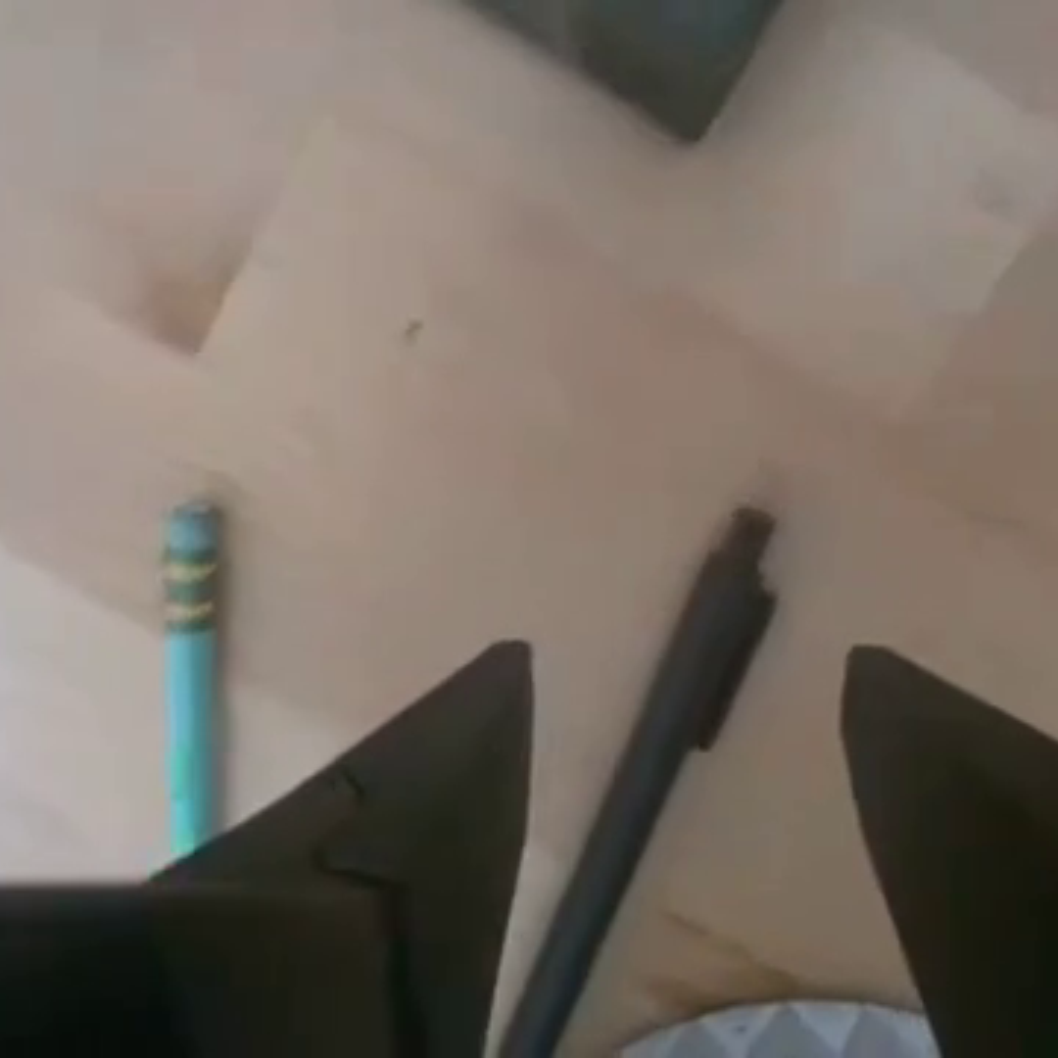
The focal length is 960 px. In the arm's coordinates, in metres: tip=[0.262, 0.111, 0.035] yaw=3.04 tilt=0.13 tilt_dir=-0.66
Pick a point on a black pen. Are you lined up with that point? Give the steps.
Black pen: pixel (662, 721)
Where the gripper would land: (711, 582)
Error right in the picture ≈ -0.007 m
Error up in the picture ≈ -0.023 m
Picture right, in the arm's axes = (cos(yaw), sin(yaw)) = (cos(3.04), sin(3.04)) = (-0.995, 0.101)
Picture up, in the arm's axes = (-sin(yaw), cos(yaw)) = (-0.101, -0.995)
Move = error right × picture right + error up × picture up = -0.007 × (-0.995, 0.101) + (-0.023) × (-0.101, -0.995) = (0.009, 0.022) m
New position = tip + move = (0.262, 0.111) + (0.009, 0.022) = (0.271, 0.133) m
Distance to move = √(0.009² + 0.022²) = 0.024 m
Lined up (within 0.02 m)? 0.024 ≥ 0.02, so no
